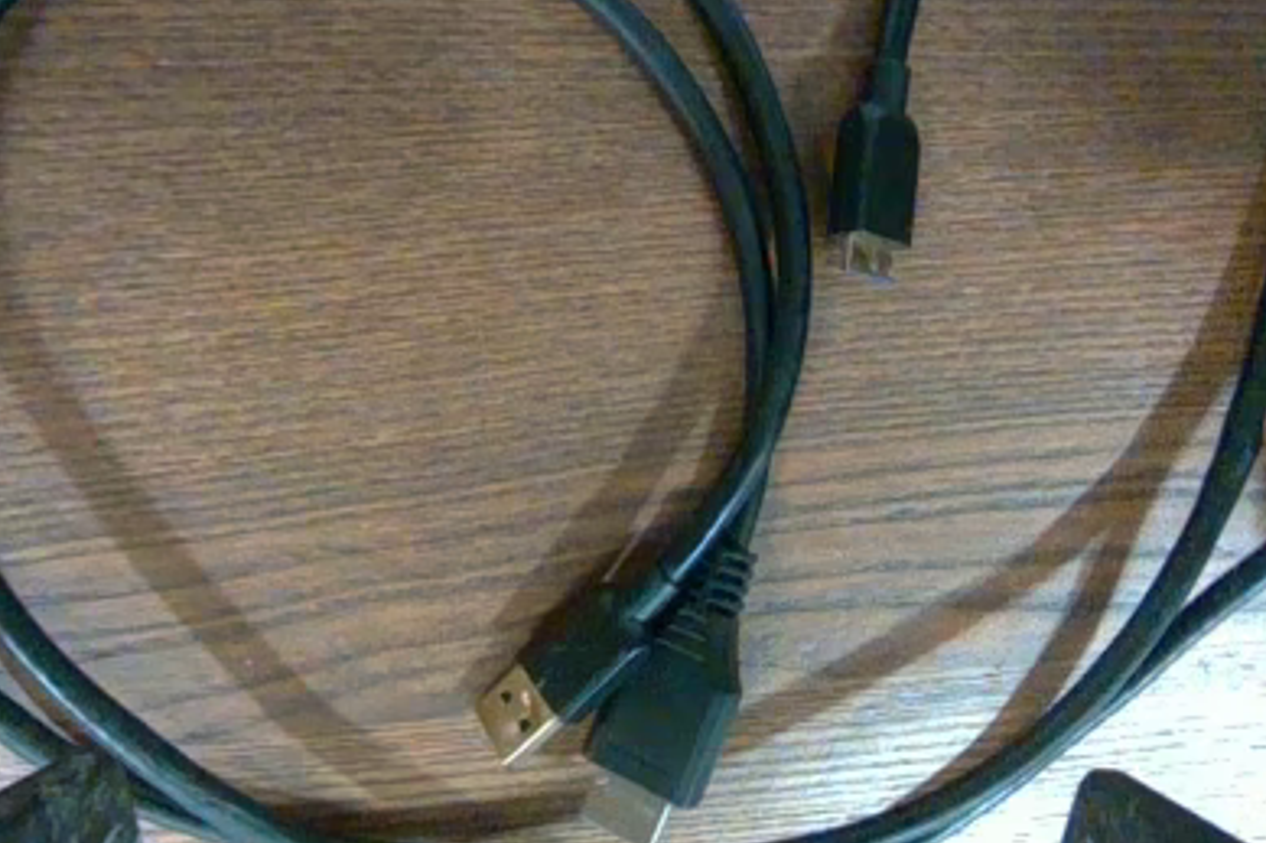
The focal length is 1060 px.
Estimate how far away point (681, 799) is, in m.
0.17
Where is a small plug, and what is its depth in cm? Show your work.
Pixel: (873, 138)
Endpoints: (865, 274), (886, 63)
Span in the image = √((886 - 865)² + (274 - 63)²) = 212 px
True span ≈ 3.5 cm
Distance from the camera = focal length × true span / span in the image = 1060 × 3.5 / 212 = 17.5 cm
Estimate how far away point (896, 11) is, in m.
0.17
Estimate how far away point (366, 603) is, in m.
0.18
